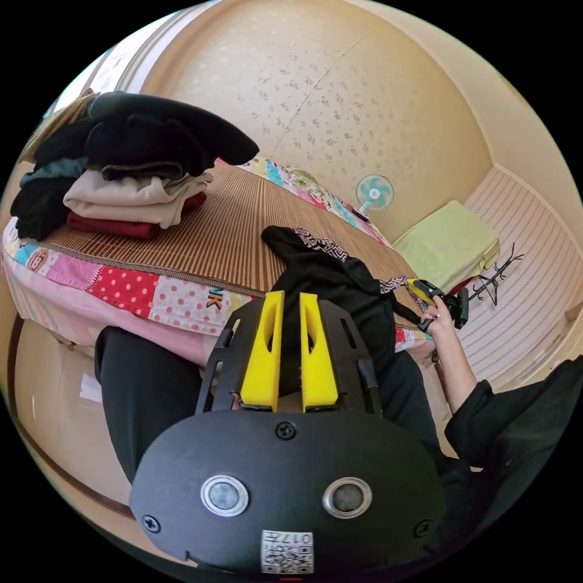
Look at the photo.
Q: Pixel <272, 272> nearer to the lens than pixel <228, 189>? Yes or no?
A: Yes
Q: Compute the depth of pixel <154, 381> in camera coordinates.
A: 13.2 cm
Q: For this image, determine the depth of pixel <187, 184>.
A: 23.0 cm
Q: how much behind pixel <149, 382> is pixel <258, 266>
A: 18.0 cm
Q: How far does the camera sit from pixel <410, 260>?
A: 182.7 cm
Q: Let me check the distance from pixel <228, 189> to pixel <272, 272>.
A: 37.5 cm
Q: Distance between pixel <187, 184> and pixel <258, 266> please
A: 20.5 cm
